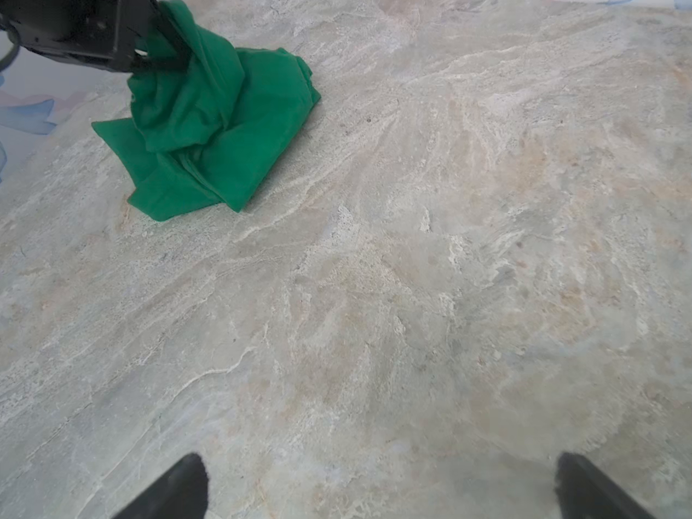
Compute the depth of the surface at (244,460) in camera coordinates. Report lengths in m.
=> Close to 0.263 meters.
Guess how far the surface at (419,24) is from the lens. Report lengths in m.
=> Maybe 0.449 meters.
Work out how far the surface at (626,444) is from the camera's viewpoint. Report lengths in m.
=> It's 0.208 meters away.
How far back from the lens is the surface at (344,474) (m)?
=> Roughly 0.242 meters.
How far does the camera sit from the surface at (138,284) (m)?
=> Depth: 0.361 meters.
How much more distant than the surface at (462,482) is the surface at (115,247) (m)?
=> The surface at (115,247) sits 0.169 meters further back.
